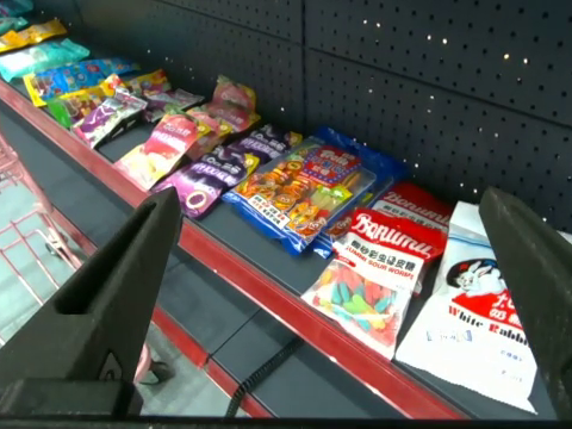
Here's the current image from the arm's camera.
What's the depth to the point at 523,296? Give it in centimeters. Just the number. 10.2
Please determine how far apart the point at 219,134 and the candy bags near 311,185 are. Give it in centimeters. Just the number. 23.4
